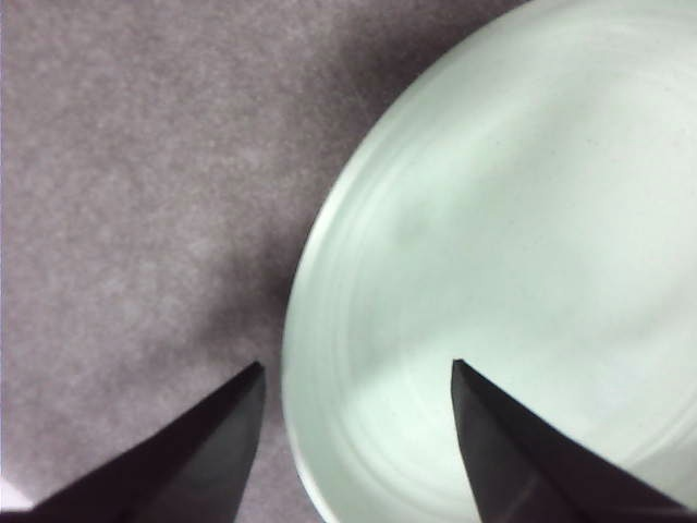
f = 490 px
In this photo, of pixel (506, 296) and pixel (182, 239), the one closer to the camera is pixel (182, 239).
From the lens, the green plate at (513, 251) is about 156 mm away.
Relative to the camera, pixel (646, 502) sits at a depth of 68 mm.
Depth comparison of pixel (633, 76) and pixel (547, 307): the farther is pixel (547, 307).
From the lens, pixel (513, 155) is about 146 mm away.
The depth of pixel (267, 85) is 127 mm.
